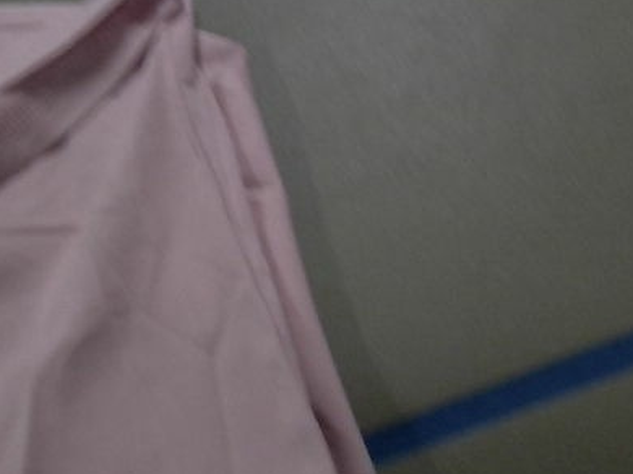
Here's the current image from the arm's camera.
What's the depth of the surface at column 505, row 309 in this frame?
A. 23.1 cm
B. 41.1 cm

A.

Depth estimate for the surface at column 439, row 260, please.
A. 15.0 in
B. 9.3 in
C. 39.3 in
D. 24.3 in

B.

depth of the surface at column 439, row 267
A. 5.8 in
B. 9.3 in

B.

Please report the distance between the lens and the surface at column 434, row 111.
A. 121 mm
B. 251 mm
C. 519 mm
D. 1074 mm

B.

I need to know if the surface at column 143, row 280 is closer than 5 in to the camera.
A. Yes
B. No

B.

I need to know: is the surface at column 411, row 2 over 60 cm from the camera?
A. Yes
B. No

B.

